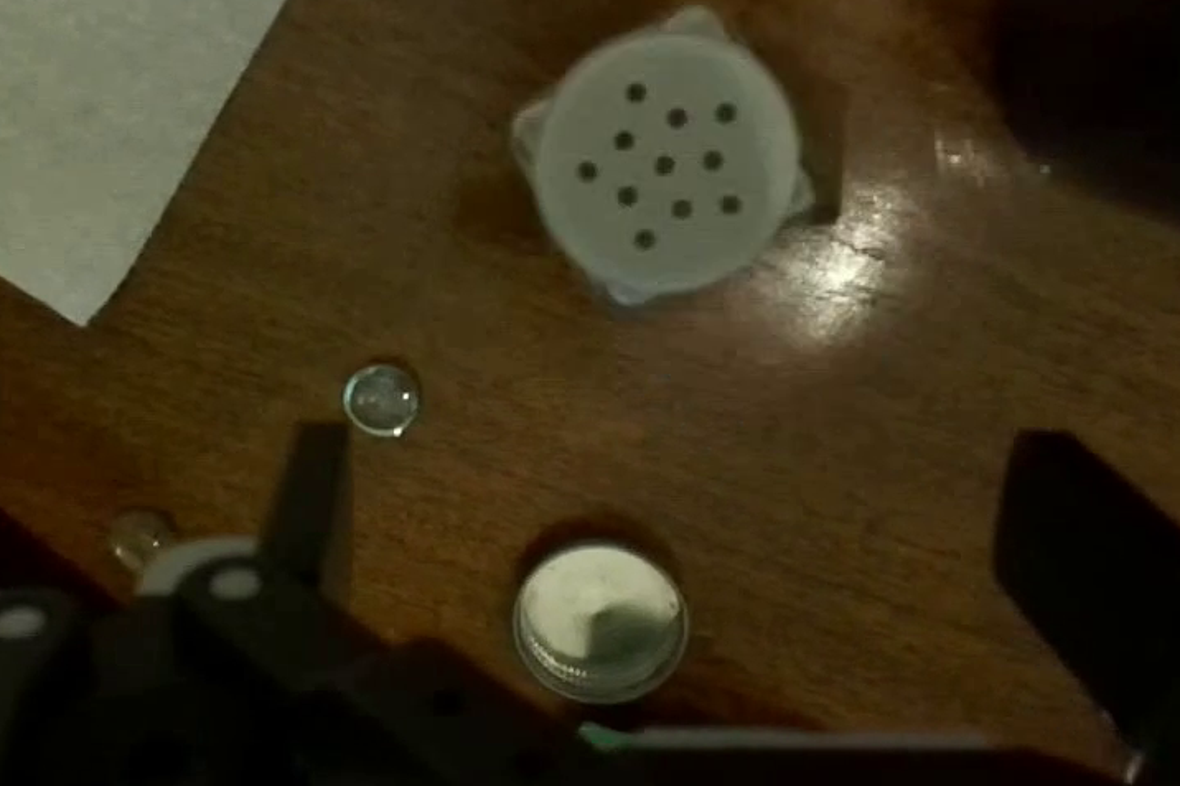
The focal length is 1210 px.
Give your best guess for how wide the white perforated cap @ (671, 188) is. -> 0.041 m.
